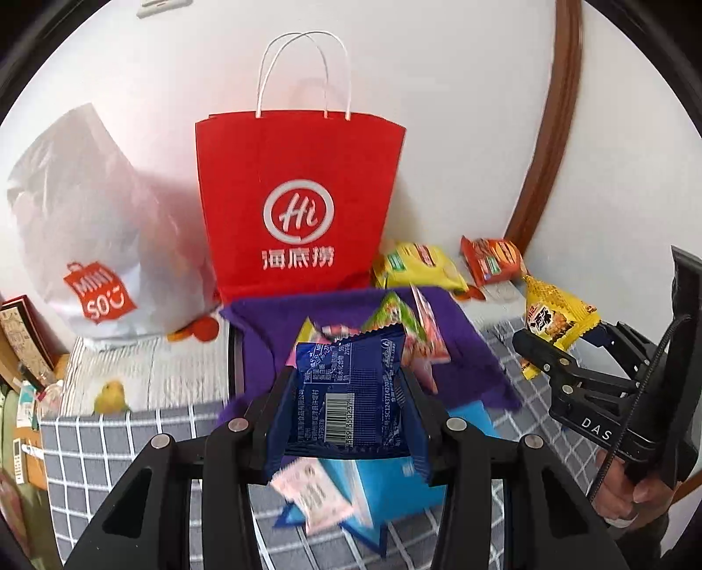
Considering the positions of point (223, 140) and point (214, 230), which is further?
point (214, 230)

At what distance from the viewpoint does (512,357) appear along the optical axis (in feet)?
1.232

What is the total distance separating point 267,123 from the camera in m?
0.215

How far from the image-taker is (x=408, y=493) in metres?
0.181

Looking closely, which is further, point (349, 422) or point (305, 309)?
point (305, 309)

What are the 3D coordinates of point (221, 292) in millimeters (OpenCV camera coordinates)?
(-173, -17, 347)

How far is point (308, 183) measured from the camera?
0.277 meters

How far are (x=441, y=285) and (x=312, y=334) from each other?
0.267m

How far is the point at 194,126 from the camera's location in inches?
10.91

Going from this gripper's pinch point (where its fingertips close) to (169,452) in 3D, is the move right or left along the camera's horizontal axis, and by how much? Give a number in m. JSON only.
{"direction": "left", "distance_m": 0.052}

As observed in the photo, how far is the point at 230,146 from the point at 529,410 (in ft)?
1.646

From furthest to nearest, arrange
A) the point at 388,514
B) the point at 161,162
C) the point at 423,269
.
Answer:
the point at 423,269 > the point at 161,162 > the point at 388,514

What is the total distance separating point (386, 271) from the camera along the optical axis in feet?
1.408

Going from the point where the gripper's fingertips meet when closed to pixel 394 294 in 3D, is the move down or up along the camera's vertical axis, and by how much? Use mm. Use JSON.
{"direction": "up", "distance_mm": 48}

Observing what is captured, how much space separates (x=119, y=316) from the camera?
0.251 m

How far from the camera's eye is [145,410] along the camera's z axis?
228 mm

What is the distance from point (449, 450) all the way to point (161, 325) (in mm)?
369

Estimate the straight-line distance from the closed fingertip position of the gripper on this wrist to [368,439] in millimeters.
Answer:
39

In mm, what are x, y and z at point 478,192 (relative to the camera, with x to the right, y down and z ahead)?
(299, -252, 517)

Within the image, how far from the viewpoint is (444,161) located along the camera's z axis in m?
0.445

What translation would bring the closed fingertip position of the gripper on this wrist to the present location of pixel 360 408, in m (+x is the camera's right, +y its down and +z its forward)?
(0.006, 0.007, -0.027)

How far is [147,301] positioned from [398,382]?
0.308 m

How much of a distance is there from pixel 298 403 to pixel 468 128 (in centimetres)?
55.2

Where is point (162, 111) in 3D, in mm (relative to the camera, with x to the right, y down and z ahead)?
(-261, -275, 239)

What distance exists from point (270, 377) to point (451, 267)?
1.243 ft

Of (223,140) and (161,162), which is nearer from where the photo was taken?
(223,140)

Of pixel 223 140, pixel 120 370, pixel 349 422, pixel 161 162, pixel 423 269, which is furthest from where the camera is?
pixel 423 269
